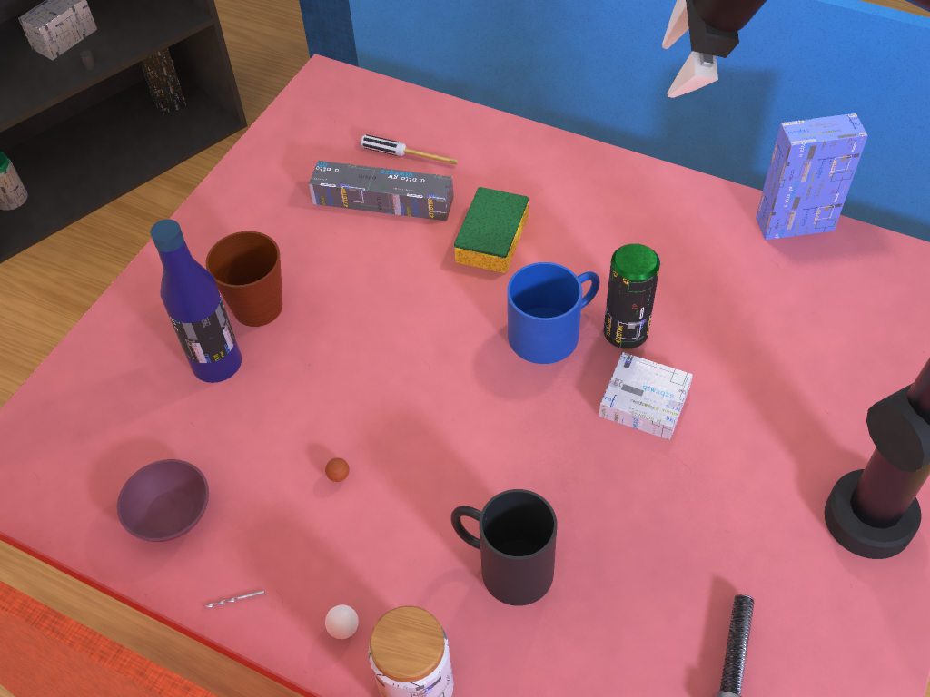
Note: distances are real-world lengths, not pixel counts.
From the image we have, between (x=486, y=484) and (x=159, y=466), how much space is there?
354 mm

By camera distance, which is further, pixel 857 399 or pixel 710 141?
pixel 710 141

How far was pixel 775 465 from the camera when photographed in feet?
3.79

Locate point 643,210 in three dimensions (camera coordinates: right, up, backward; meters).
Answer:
(0.232, 0.180, -1.384)

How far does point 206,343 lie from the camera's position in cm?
118.8

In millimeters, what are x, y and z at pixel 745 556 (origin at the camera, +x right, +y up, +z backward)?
(288, -214, -1093)

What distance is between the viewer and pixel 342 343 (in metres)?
1.27

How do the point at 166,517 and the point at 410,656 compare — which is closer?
the point at 410,656

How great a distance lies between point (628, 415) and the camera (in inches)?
46.17

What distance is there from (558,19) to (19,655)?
3.468 feet

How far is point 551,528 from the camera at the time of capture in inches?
40.61

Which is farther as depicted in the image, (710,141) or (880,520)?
(710,141)

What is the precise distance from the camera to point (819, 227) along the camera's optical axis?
134.0cm

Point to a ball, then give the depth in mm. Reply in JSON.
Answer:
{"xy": [341, 622], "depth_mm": 1035}

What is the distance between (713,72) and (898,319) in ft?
1.43

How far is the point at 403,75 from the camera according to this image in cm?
172.8

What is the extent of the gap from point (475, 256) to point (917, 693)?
68.1cm

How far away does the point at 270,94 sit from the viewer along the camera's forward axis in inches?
105.18
